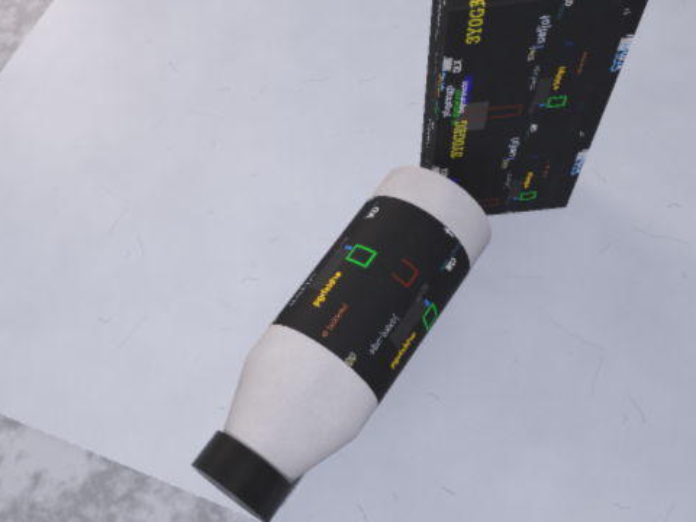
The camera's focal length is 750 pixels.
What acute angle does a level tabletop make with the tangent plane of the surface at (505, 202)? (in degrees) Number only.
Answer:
90
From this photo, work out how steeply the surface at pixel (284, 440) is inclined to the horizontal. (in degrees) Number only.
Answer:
35
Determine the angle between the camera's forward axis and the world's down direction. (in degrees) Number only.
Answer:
29
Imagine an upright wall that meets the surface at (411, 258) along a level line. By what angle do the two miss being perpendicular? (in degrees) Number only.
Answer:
22
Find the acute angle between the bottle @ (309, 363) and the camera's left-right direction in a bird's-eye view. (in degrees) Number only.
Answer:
56
